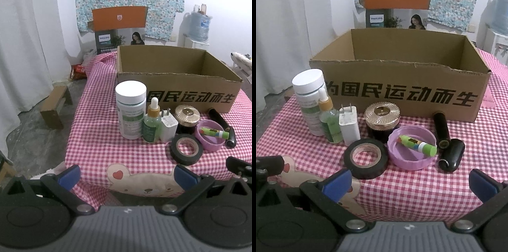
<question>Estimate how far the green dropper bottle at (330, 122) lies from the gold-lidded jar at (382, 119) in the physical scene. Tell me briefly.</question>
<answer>About 8.3 cm.</answer>
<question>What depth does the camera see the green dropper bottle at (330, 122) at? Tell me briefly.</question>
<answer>It's about 28.1 cm away.</answer>
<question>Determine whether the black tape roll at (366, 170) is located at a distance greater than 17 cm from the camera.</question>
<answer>yep</answer>
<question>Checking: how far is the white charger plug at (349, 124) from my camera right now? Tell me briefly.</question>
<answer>27.6 cm.</answer>
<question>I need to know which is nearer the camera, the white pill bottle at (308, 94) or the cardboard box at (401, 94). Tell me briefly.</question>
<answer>That's the white pill bottle.</answer>
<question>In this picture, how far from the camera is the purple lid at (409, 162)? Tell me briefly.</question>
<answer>The depth is 25.0 cm.</answer>
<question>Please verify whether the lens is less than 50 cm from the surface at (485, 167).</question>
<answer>yep</answer>
